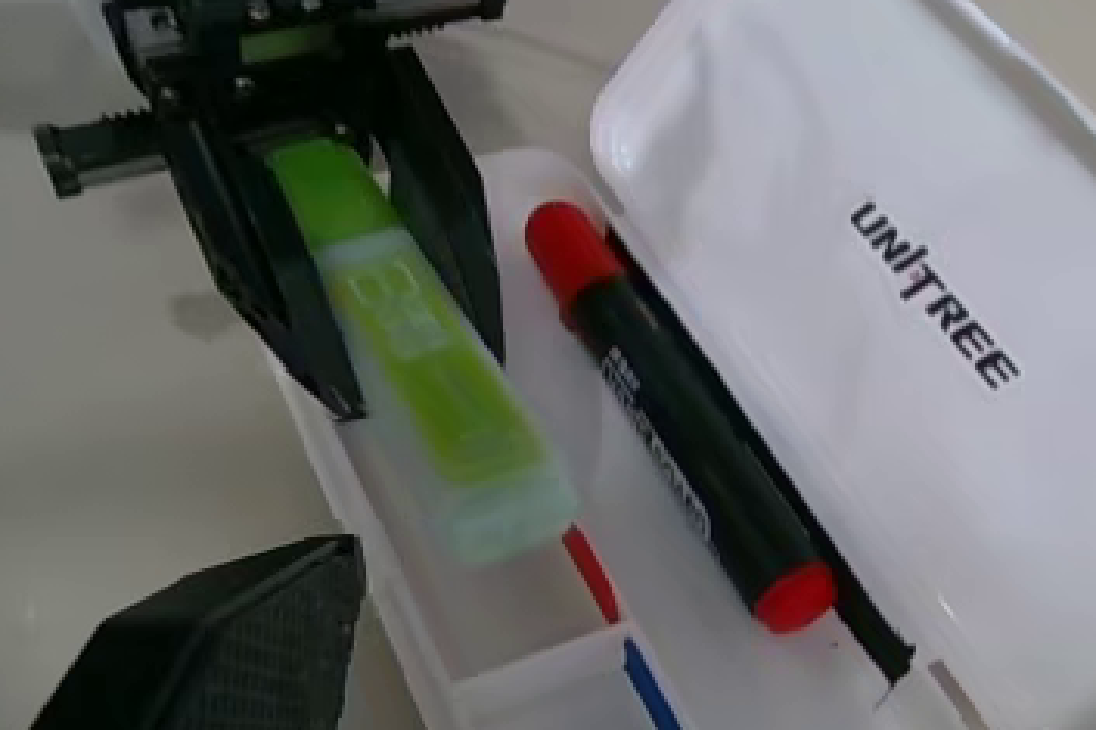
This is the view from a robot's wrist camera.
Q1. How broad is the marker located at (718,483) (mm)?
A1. Something like 17mm.

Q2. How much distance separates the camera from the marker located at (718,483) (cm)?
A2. It's about 25.9cm away.

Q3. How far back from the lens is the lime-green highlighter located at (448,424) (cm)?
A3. 21.7cm.

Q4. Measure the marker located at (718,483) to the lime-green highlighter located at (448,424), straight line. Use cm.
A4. roughly 6.5cm

